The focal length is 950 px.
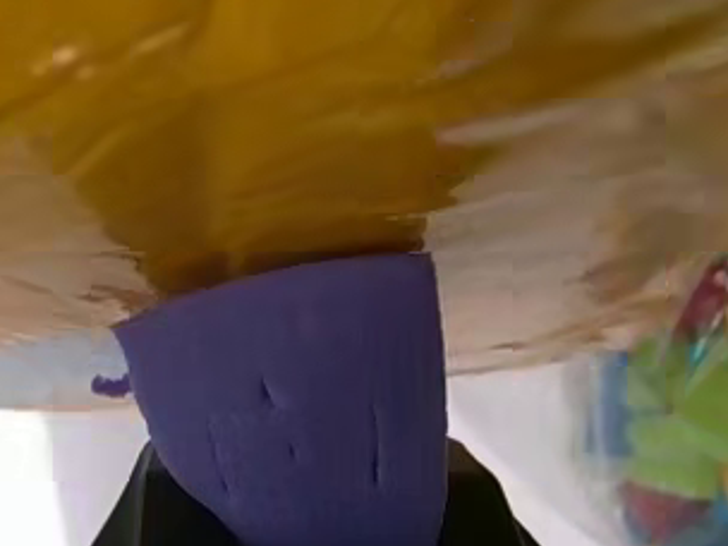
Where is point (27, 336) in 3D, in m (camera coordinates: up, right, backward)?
(-0.005, -0.029, -0.080)

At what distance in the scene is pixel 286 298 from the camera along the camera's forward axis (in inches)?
2.41

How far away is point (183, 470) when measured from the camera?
67 millimetres

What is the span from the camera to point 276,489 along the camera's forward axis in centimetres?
6.5

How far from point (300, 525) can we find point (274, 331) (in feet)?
0.05

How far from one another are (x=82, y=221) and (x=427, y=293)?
2.3 cm

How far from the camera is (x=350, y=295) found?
0.06 metres

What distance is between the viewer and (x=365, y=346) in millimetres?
63

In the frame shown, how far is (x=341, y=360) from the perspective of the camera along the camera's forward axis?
6.3cm

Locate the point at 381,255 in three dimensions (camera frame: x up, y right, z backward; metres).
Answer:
(0.001, 0.001, -0.067)

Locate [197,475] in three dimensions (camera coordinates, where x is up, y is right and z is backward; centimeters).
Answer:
(-1.5, -1.2, -6.6)

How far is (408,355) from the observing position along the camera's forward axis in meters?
0.06

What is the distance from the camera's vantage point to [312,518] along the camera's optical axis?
6.6 centimetres

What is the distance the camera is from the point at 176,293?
0.07 m

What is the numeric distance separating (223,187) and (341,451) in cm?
2.0
